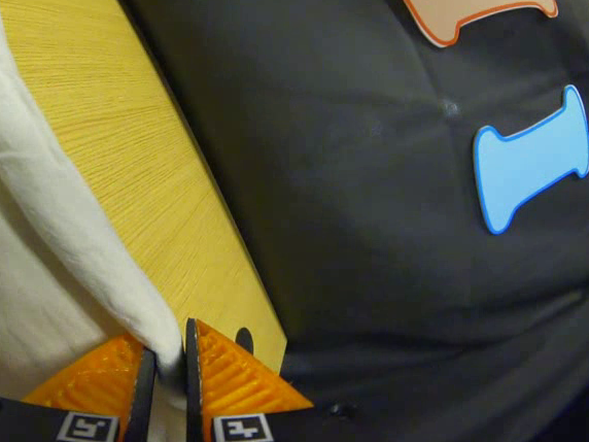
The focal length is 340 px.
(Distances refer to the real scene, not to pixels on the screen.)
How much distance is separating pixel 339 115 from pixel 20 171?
0.36 metres

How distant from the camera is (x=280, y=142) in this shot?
0.41 metres

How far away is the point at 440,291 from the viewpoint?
1.699 ft

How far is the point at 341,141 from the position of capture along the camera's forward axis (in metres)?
0.40

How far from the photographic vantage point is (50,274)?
110 millimetres

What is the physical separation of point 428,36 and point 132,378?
1.461ft

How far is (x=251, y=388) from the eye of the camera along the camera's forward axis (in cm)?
9.1

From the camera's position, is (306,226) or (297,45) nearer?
(297,45)

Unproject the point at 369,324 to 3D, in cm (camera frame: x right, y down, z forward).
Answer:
(14.5, 20.4, 56.2)

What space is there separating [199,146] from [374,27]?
0.29 m

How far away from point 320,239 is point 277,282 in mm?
119

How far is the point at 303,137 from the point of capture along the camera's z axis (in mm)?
401

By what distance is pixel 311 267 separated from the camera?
1.671ft

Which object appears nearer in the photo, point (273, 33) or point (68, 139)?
point (68, 139)

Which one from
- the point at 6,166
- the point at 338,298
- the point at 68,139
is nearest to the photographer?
the point at 6,166

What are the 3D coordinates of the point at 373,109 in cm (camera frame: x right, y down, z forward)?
(10.4, -14.5, 37.8)

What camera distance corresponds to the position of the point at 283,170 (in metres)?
0.43

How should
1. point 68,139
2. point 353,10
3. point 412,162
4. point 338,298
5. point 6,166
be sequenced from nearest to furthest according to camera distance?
point 6,166 < point 68,139 < point 353,10 < point 412,162 < point 338,298

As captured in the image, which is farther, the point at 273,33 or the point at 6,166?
the point at 273,33

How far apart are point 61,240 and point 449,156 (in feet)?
1.43

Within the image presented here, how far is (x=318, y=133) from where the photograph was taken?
1.304 feet

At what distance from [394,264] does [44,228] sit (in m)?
0.47

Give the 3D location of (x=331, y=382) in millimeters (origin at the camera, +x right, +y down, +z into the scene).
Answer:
(97, 344, 568)
